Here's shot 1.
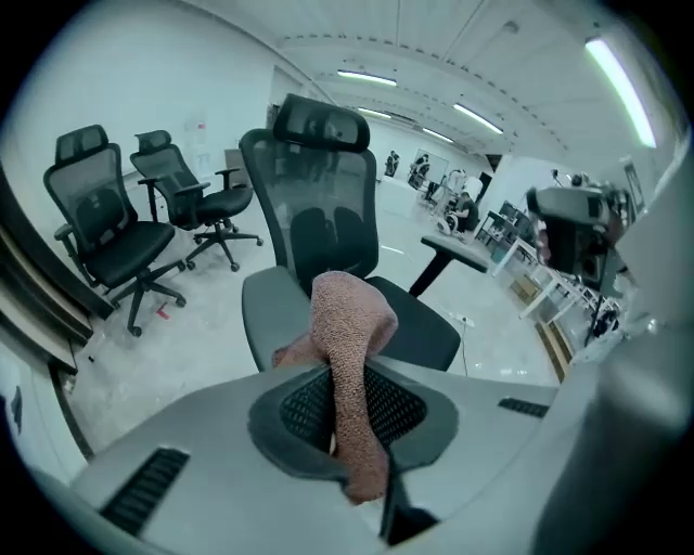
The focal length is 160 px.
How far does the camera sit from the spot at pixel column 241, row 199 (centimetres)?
100.7
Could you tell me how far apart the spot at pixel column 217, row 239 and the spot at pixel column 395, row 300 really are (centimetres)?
144.8
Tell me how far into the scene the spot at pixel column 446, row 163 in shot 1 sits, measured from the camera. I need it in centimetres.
420.3
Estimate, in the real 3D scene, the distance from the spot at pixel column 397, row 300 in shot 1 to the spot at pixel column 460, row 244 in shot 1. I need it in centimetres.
320.4
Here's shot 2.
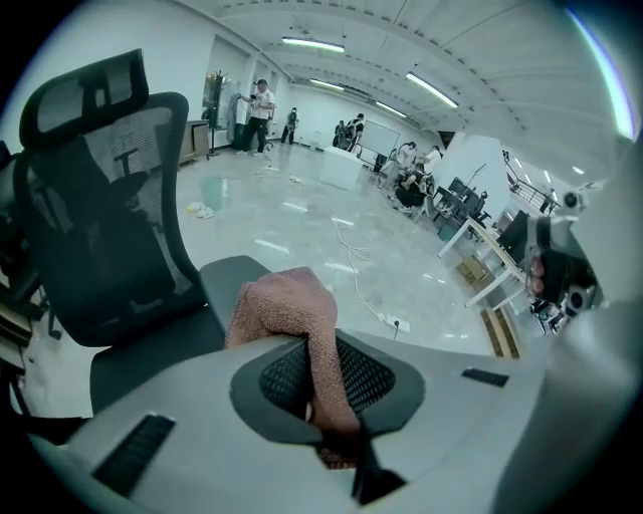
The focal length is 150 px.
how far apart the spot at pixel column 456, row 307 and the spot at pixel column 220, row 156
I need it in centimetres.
469.7
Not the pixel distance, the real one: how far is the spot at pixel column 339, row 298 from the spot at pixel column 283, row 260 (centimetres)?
49.9
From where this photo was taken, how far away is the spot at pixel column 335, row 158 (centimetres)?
250.4
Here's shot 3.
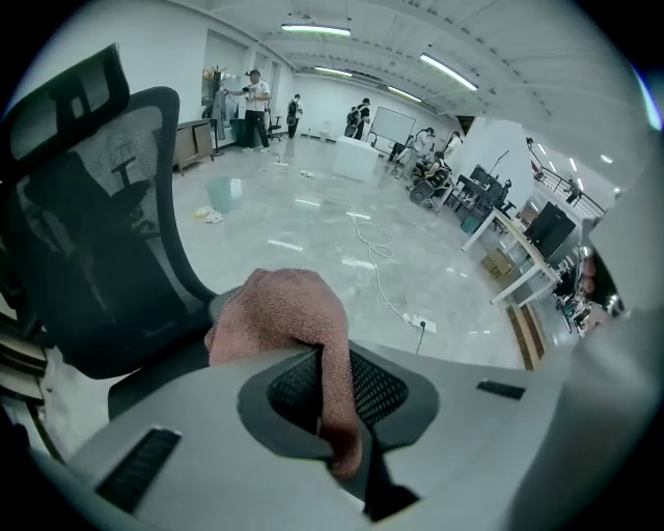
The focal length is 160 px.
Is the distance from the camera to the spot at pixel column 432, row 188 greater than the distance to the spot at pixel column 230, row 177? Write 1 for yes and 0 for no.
1
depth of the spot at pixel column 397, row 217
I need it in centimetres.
199.5
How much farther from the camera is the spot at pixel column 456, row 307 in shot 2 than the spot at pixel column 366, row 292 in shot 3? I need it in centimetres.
25.7
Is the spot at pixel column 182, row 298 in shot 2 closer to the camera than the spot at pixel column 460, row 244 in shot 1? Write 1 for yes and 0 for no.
1
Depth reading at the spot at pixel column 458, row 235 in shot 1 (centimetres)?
321.7
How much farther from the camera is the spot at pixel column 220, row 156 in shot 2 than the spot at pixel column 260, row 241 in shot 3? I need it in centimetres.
136.5
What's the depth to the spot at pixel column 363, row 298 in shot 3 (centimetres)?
103.0
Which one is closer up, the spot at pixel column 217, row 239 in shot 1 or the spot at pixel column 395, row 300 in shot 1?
spot at pixel column 395, row 300 in shot 1
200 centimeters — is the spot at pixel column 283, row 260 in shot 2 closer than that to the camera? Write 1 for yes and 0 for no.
1
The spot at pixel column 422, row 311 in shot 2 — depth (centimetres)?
116.1
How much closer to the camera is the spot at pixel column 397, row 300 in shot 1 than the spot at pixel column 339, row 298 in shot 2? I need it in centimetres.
41.2
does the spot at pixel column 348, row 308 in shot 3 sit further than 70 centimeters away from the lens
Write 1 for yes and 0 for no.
1
